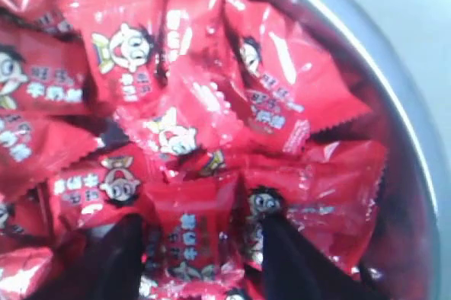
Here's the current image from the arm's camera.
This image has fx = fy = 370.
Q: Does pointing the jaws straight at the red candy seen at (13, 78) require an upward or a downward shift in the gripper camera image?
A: up
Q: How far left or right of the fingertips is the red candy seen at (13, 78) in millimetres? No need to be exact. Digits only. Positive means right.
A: -49
